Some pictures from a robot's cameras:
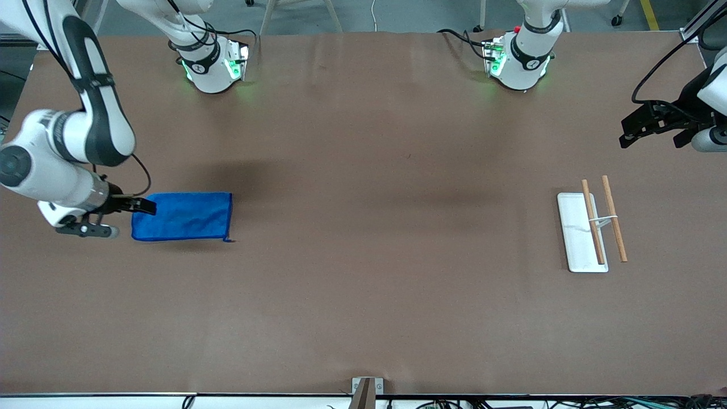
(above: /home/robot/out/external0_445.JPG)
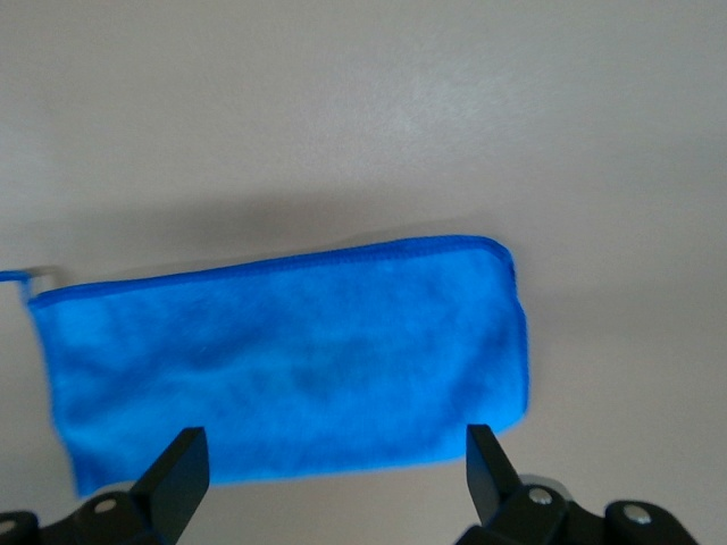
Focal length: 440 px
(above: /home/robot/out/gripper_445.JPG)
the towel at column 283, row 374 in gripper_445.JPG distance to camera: 280 mm.
